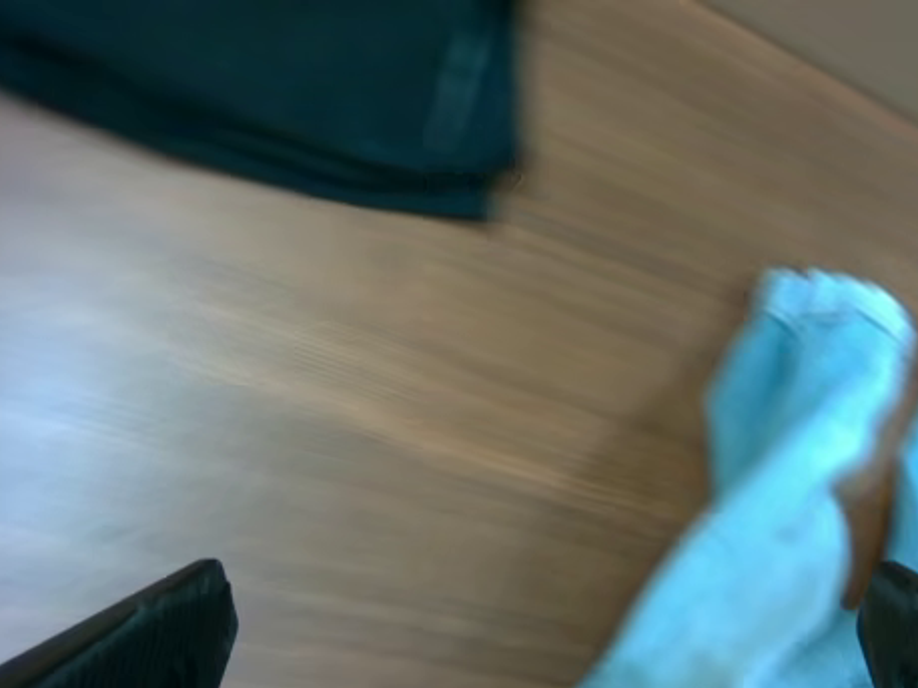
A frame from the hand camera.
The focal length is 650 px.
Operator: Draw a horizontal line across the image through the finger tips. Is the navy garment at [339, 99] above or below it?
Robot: above
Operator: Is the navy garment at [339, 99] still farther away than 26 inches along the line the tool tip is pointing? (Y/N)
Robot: N
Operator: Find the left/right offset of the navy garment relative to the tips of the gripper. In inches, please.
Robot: 4.1 to the left
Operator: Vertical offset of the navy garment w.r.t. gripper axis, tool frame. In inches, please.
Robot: 1.9 up
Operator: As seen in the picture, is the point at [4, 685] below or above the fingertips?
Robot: below
